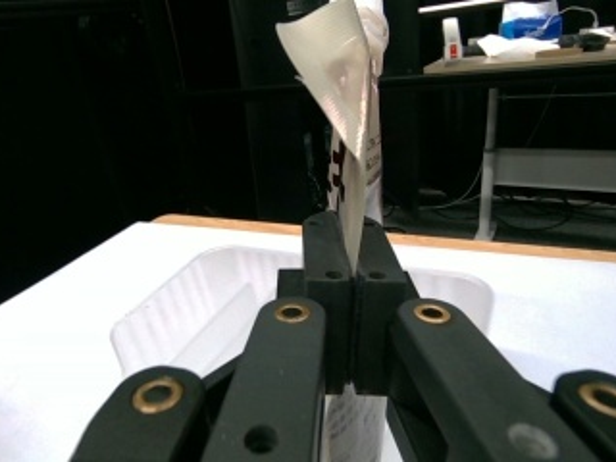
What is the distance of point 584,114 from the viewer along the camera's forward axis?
1518 mm

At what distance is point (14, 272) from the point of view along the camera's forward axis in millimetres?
1099

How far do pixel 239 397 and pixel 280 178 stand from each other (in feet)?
5.358

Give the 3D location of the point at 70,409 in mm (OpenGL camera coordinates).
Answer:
(-199, -149, -345)

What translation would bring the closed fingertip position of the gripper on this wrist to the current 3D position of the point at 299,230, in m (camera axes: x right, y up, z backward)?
(-0.020, 0.008, -0.498)

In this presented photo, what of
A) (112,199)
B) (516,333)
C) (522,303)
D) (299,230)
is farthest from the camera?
(112,199)

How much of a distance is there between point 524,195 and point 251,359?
2184 mm

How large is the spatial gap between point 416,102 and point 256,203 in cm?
72.1

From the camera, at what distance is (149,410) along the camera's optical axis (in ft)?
0.178

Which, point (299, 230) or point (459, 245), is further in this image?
point (299, 230)

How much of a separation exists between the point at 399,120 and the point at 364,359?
66.79 inches

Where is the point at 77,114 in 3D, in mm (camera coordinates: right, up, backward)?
(-679, 344, -1217)

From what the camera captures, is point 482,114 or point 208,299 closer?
point 208,299

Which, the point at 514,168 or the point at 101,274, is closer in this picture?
the point at 101,274

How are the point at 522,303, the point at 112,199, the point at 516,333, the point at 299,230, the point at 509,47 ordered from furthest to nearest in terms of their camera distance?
the point at 112,199, the point at 509,47, the point at 299,230, the point at 522,303, the point at 516,333

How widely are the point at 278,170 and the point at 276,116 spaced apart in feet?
0.682

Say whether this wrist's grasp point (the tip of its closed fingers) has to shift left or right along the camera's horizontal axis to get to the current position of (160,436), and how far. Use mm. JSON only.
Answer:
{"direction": "left", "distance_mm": 25}

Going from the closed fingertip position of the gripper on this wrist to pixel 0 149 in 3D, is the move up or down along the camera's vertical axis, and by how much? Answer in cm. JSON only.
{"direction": "up", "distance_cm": 21.4}

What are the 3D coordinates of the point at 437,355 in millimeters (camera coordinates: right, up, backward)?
(19, -18, -62)

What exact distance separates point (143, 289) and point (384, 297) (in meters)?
0.475

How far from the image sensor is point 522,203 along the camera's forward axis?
199.4 cm

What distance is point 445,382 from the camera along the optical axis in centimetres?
5.6

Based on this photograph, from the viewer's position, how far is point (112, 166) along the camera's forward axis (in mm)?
1339

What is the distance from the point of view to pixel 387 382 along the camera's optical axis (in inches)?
3.15

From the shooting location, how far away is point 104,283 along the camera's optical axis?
20.66 inches

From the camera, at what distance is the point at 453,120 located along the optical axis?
1.877 meters

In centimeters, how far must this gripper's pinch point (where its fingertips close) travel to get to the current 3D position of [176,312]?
25.1
